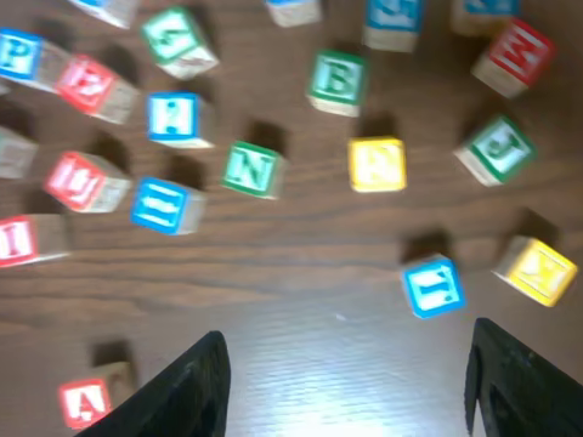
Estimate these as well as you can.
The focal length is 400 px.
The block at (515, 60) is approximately 0.033 m in width.
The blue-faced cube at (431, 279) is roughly 0.033 m across.
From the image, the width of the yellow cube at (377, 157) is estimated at 0.033 m.
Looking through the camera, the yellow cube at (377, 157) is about 0.241 m away.
